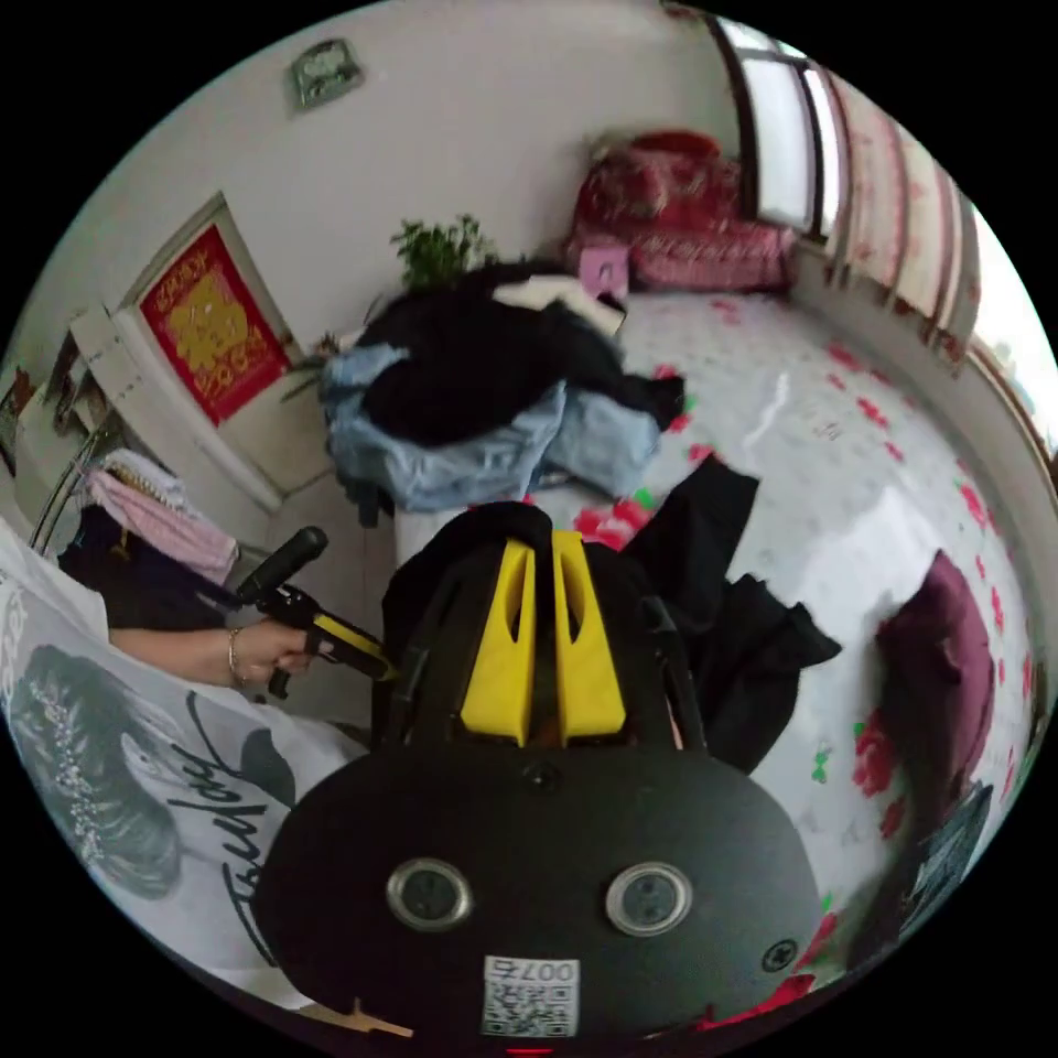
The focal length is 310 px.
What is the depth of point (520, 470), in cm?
61.4
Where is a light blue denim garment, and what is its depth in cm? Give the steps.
Pixel: (604, 442)
Edge pixels: (561, 427), (648, 462)
Size in the image = √((648 − 561)² + (462 − 427)²) = 94 px
Real size ≈ 19.1 cm
Depth = focal length × real size / size in the image = 310 × 19.1 / 94 = 63.0 cm
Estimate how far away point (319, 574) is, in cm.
180.2
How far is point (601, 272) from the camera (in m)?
1.101
